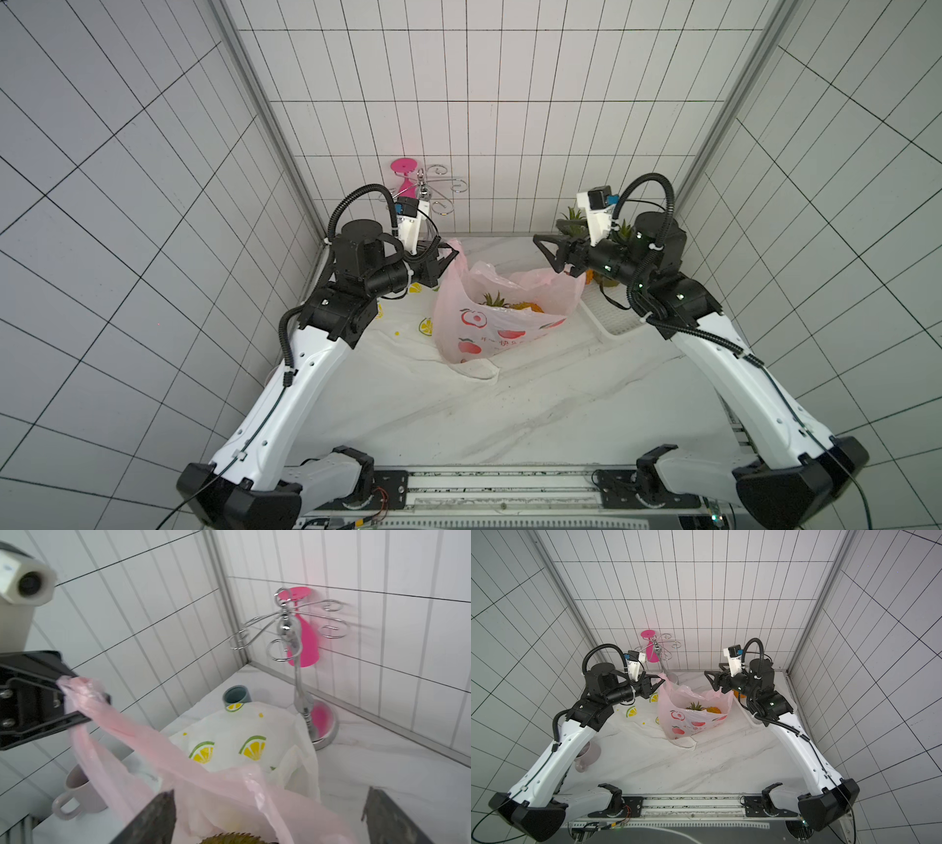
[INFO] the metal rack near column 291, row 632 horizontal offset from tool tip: right by 4.1 cm
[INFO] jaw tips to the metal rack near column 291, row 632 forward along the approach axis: 39.9 cm
